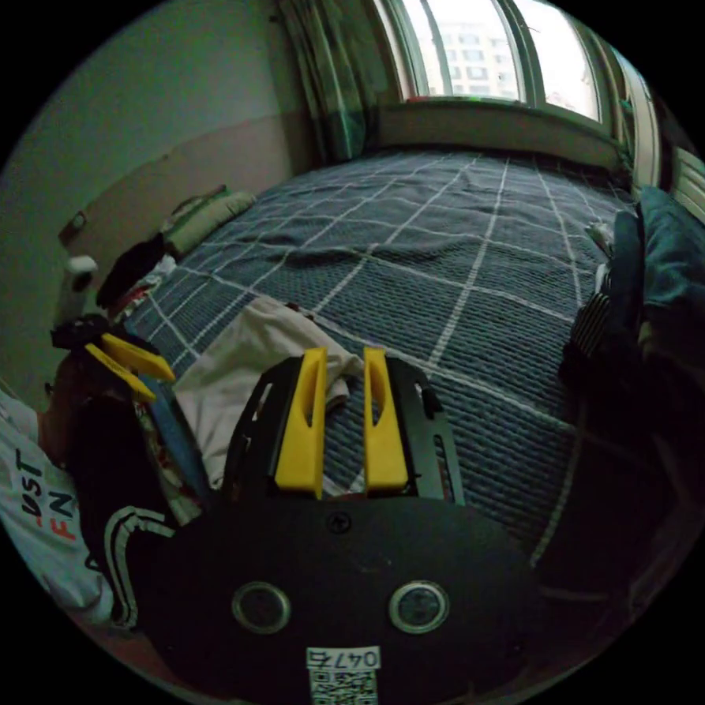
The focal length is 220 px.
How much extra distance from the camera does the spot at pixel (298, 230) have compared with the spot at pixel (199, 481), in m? 0.370 m more distance.
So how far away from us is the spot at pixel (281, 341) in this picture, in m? Approximately 0.288 m.
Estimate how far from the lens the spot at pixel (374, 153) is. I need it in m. Somewhere near 1.411 m.
